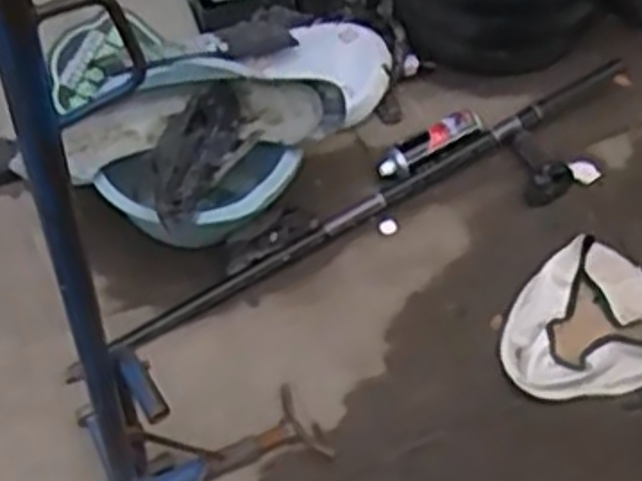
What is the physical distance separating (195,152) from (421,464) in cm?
60.9

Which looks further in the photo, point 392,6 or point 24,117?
point 392,6

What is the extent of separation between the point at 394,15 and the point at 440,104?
216mm

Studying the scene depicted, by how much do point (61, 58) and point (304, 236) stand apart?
0.58 meters

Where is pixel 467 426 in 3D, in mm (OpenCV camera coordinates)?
(218, 278, 1521)

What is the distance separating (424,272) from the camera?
169.1cm

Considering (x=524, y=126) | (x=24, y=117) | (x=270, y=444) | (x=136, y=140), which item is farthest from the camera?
(x=524, y=126)

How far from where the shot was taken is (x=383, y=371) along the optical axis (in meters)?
1.58

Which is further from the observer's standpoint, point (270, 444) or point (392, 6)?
point (392, 6)

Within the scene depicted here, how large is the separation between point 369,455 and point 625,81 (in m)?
0.92

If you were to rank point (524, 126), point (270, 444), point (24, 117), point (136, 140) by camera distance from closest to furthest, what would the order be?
point (24, 117) < point (270, 444) < point (136, 140) < point (524, 126)

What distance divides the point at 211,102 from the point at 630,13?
84.4 centimetres

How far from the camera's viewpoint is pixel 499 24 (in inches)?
76.33

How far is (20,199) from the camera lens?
1.76m

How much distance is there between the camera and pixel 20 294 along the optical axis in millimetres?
1641

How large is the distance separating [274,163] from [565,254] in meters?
0.51

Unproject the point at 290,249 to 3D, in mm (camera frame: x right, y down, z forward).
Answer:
(-51, 15, 1699)

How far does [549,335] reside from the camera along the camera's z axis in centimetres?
161.8

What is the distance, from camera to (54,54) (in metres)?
1.85

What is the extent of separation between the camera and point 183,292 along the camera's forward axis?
165.5 centimetres

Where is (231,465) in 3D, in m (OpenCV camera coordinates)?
(-0.131, 0.329, 1.463)

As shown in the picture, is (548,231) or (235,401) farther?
(548,231)

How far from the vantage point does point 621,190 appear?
1810 millimetres
